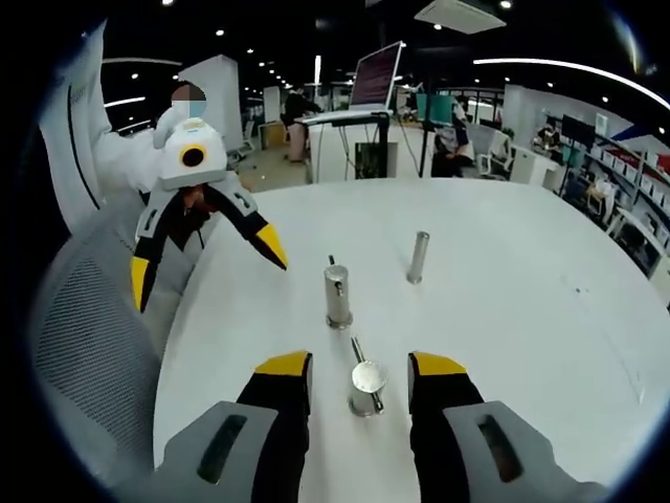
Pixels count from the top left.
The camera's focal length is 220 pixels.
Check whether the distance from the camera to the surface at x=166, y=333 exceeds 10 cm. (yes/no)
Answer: yes
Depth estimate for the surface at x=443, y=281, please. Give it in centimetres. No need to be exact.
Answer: roughly 26 cm
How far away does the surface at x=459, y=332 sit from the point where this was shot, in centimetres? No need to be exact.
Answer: roughly 20 cm
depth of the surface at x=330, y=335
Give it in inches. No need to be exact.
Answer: roughly 8 in
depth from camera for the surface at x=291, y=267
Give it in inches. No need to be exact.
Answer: roughly 11 in
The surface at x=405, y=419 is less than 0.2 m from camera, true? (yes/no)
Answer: yes
